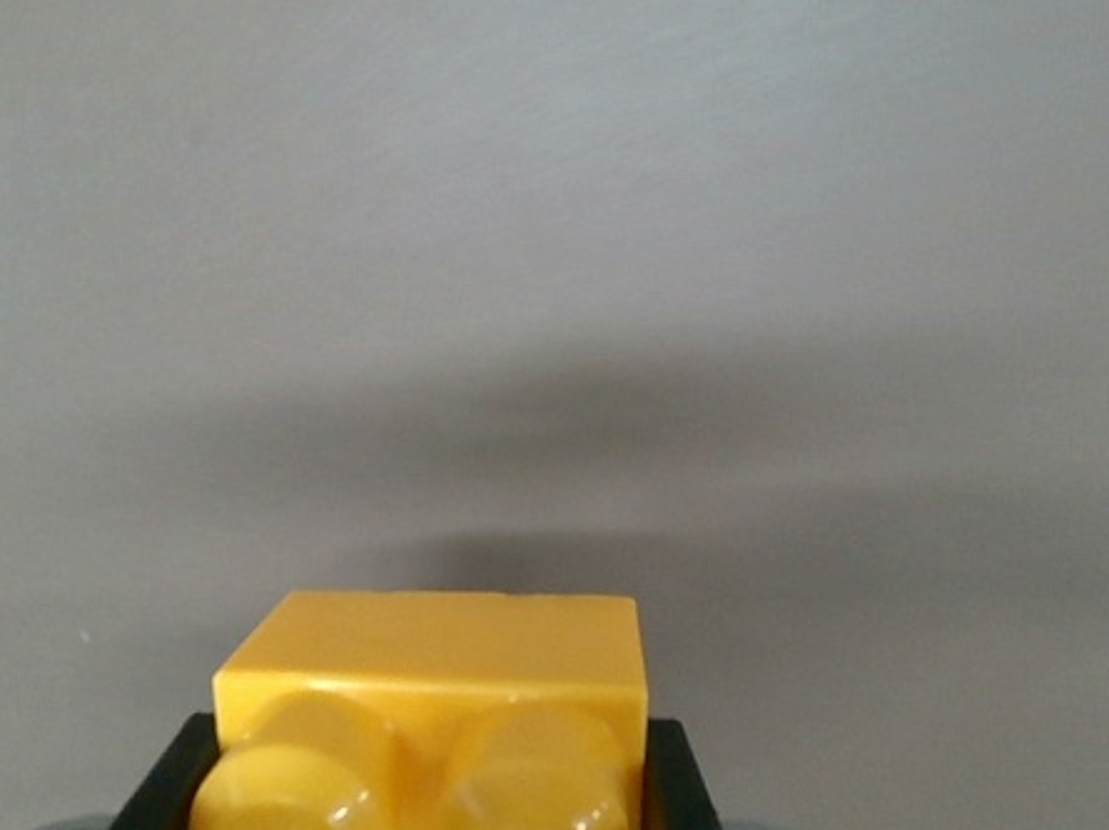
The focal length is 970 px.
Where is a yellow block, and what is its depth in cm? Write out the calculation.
Pixel: (452, 734)
Edges: (225, 751), (638, 773)
Size in the image = √((638 − 225)² + (773 − 751)²) = 414 px
True size ≈ 5.4 cm
Distance from the camera = focal length × true size / size in the image = 970 × 5.4 / 414 = 12.7 cm
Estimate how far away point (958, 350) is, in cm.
23.8
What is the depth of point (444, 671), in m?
0.136
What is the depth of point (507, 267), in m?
0.245
